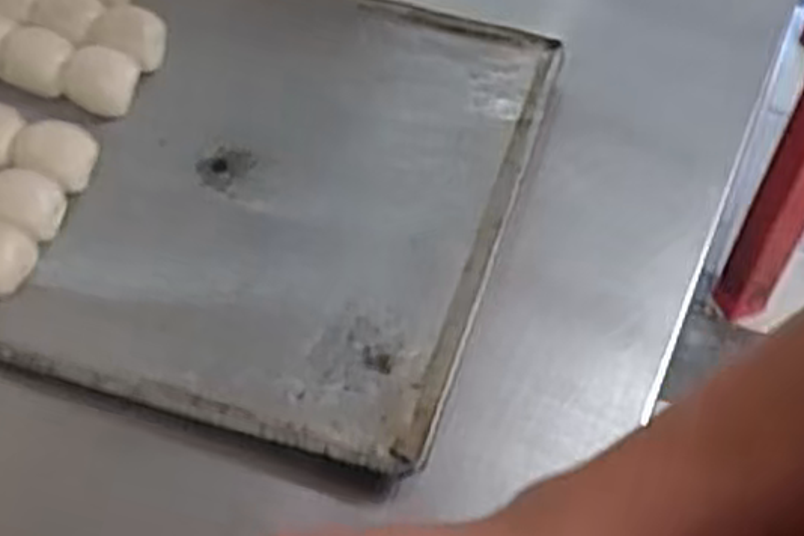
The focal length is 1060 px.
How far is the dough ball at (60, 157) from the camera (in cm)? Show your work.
Endpoints: (19, 132), (93, 169)
Actual size ≈ 4.7 cm
Size in the image = √((93 - 19)² + (169 - 132)²) = 83 px
Depth = focal length · actual size / size in the image = 1060 · 4.7 / 83 = 60.0 cm
